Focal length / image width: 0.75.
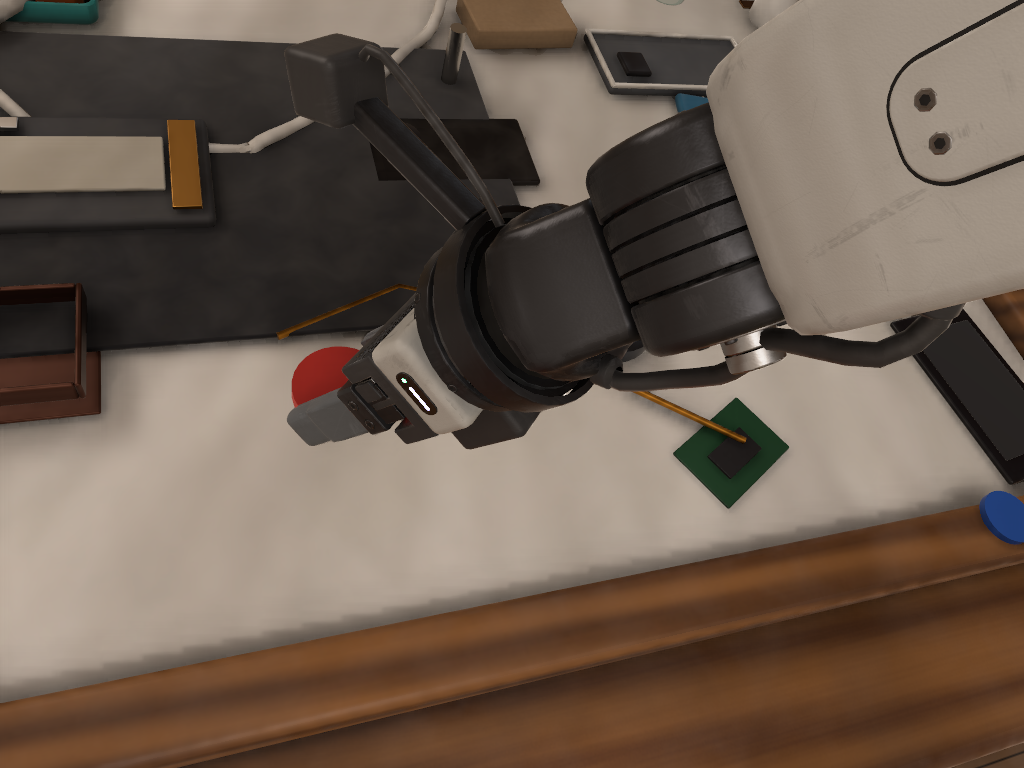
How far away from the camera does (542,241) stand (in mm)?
224

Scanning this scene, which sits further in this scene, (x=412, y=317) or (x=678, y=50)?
(x=678, y=50)

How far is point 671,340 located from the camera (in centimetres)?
19.7

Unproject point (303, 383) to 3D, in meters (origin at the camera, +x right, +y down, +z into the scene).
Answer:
(-0.094, 0.000, 0.352)

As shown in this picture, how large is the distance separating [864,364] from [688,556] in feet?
1.37

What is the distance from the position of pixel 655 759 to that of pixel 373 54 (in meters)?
0.45

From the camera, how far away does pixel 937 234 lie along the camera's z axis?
14.2 centimetres

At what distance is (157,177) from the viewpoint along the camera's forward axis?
2.030 feet

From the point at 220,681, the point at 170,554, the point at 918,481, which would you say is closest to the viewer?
the point at 220,681

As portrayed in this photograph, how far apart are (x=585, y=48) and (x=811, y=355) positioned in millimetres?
796

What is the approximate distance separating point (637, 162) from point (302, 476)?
406 mm

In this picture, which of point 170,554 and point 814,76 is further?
point 170,554

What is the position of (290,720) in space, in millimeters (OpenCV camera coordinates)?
(-123, 187, 433)

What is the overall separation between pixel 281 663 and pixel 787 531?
383 millimetres

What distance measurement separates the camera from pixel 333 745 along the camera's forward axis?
1.514 ft

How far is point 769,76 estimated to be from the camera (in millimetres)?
159

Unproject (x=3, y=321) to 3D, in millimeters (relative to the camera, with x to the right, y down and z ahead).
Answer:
(-352, -43, 538)

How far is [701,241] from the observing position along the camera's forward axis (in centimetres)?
18.6

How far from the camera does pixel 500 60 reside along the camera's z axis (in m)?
0.84

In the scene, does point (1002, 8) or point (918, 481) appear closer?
point (1002, 8)

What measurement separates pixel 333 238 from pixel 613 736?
0.43 m

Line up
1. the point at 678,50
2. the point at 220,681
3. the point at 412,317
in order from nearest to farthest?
the point at 412,317 → the point at 220,681 → the point at 678,50

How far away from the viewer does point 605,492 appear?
58.5 centimetres
